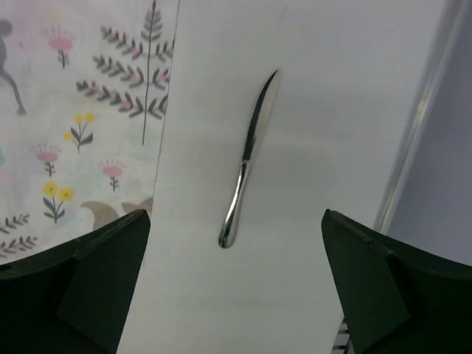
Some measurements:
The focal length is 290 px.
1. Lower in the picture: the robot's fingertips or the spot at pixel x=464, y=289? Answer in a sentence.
In the picture, the spot at pixel x=464, y=289 appears lower than the robot's fingertips.
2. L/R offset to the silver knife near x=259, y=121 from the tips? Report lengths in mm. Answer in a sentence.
The lateral shift required before the jaws line up with the silver knife near x=259, y=121 is 24 mm to the right.
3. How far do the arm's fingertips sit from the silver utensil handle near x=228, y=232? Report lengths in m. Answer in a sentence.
The silver utensil handle near x=228, y=232 lies roughly 0.164 m from the fingertips.
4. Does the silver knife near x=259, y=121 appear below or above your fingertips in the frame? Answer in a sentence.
The silver knife near x=259, y=121 appears above the fingertips in the frame.
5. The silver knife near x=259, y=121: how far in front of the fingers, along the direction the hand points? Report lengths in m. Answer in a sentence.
The remaining forward travel before the fingers are even with the silver knife near x=259, y=121 is 0.139 m.
